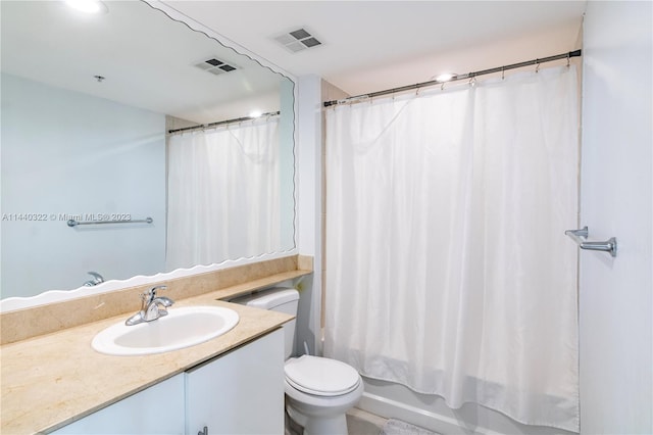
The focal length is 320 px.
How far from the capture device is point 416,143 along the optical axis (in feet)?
6.57

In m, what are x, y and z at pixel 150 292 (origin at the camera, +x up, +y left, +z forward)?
(-0.32, 0.74, 1.34)

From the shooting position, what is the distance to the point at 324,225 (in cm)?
237

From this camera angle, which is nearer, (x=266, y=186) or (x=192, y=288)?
(x=192, y=288)

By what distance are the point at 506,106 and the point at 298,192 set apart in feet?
4.57

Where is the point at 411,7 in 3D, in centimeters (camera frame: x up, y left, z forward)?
(97, -40, 148)

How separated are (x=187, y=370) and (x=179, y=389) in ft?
0.17

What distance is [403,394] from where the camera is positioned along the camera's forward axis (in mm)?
2066

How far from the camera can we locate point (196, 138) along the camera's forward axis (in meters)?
1.87

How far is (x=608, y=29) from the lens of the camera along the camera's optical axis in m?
0.89

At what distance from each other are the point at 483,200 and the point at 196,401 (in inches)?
66.2

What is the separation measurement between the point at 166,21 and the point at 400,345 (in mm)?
2227

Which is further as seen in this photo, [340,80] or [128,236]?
[340,80]

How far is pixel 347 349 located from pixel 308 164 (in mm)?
1328

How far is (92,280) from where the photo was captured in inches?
52.5

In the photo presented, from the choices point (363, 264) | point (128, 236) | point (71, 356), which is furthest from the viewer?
point (363, 264)

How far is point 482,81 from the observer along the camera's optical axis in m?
1.80

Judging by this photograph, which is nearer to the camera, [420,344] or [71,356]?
[71,356]

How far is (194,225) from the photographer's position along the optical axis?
1.83 metres

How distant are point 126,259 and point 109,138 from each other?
0.55 meters

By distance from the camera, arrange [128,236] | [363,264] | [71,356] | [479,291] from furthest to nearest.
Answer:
[363,264] → [479,291] → [128,236] → [71,356]

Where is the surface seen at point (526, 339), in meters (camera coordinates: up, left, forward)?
(-0.64, -1.06, 1.68)

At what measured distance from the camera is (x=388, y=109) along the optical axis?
2.10 meters
